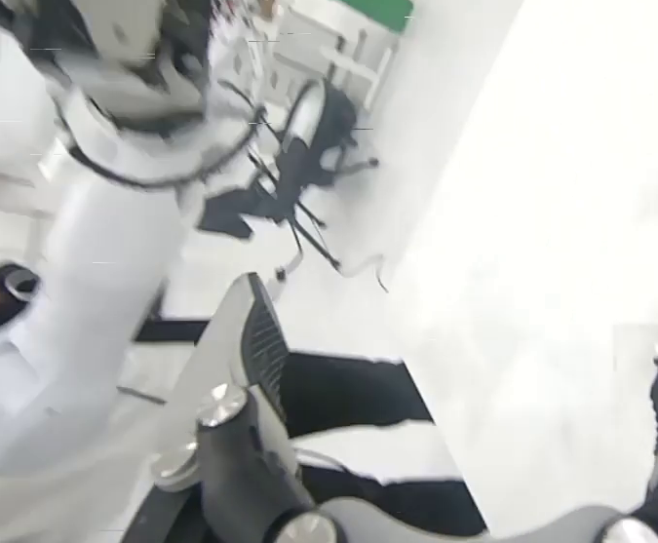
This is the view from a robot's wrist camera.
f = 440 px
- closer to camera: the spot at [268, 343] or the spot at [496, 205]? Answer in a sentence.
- The spot at [268, 343] is closest.
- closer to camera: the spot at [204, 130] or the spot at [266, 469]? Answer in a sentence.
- The spot at [266, 469] is closest.
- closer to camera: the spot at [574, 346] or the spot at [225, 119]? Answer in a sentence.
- The spot at [574, 346] is closest.
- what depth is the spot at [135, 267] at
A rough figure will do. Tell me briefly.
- About 42 centimeters.
